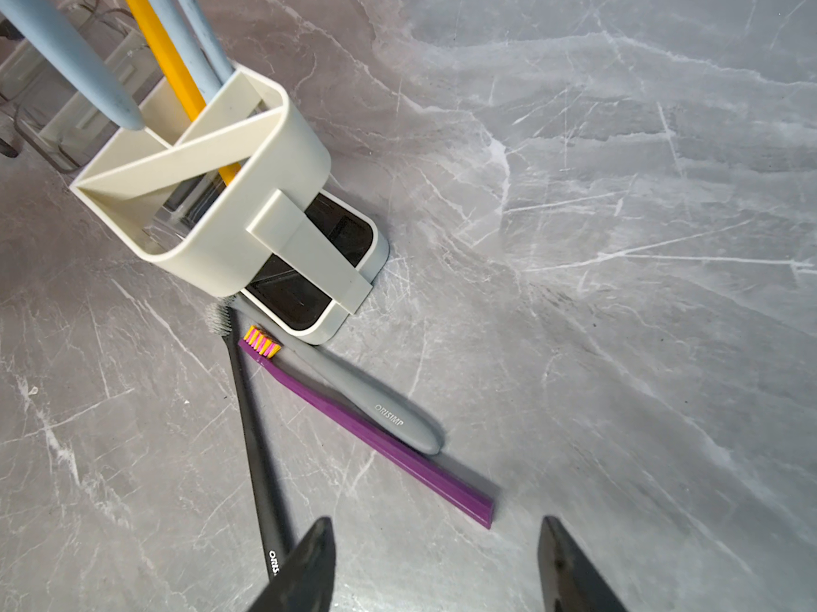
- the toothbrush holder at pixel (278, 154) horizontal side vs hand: left
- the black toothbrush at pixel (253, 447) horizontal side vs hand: left
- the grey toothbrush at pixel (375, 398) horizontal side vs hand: left
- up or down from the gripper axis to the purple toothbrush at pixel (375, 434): down
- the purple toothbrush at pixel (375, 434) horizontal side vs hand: left
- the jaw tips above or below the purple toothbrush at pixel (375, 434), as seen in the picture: below
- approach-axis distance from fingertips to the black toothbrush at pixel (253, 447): 10.8cm
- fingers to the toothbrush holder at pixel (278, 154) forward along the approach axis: 9.5cm
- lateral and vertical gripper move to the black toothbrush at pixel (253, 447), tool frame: 10.8cm to the left; 7.7cm down
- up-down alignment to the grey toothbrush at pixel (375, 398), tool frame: 4.8cm down
